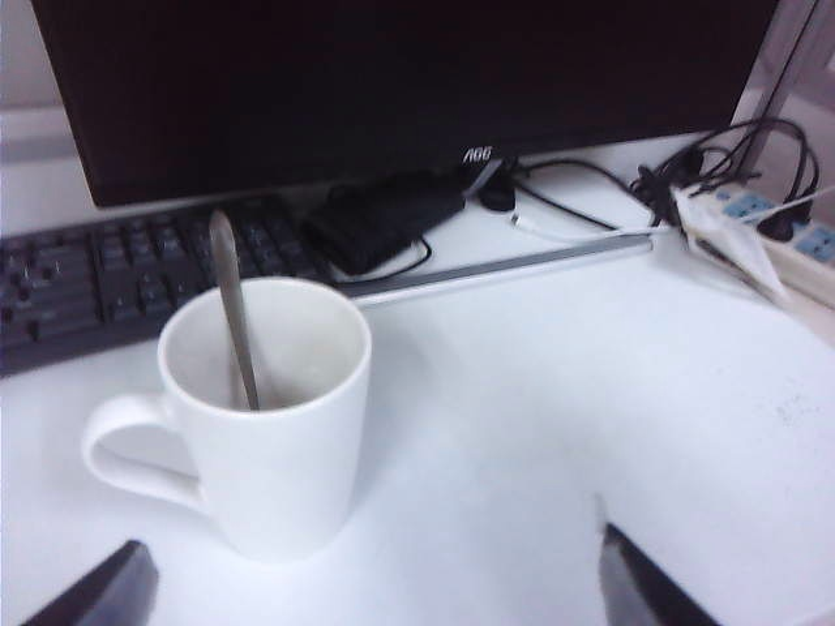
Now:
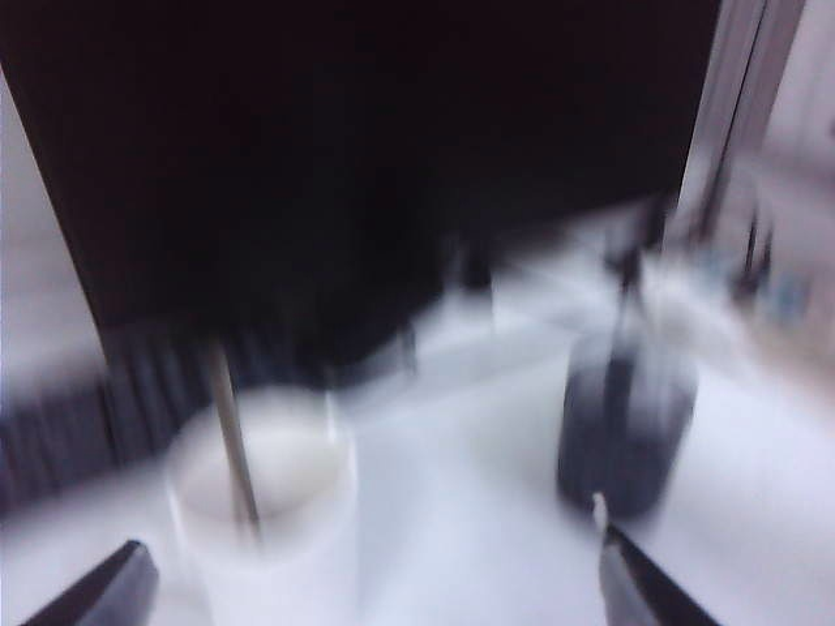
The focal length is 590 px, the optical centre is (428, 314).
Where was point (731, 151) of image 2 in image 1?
[784, 91]
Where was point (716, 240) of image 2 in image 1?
[753, 188]
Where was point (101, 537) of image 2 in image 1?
[85, 413]
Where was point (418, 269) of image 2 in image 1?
[444, 169]
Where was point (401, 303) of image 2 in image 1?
[419, 210]
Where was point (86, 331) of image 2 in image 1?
[80, 200]
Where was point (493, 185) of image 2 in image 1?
[538, 83]
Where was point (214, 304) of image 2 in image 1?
[221, 178]
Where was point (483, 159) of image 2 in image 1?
[531, 50]
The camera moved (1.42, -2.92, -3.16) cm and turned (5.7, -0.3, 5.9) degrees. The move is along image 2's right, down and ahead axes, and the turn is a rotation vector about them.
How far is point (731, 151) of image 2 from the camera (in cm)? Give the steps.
Same point in image 1: (784, 91)
Lens distortion: small
With the camera's turn undone = (784, 91) rotated by (-5.7, 0.3, -5.9) degrees = (755, 121)
Parallax in y = 121 - 151 = -30 px
Pixels from centre = 121 - 314 = -193 px
Depth = (focal length * move down - pixels from centre * move ahead) / parallax = (590 * (-2.92) - (-193) * (-3.16)) / (-30) = (-1722.8 - 609.88) / (-30) = -2332.68 / (-30) = 77.8 cm
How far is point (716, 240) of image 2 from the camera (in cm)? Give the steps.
Same point in image 1: (753, 188)
Lens distortion: small
With the camera's turn undone = (753, 188) rotated by (-5.7, 0.3, -5.9) degrees = (739, 216)
Parallax in y = 216 - 240 = -24 px
Pixels from centre = 216 - 314 = -98 px
Depth = (focal length * move down - pixels from centre * move ahead) / parallax = (590 * (-2.92) - (-98) * (-3.16)) / (-24) = (-1722.8 - 309.68) / (-24) = -2032.48 / (-24) = 84.7 cm
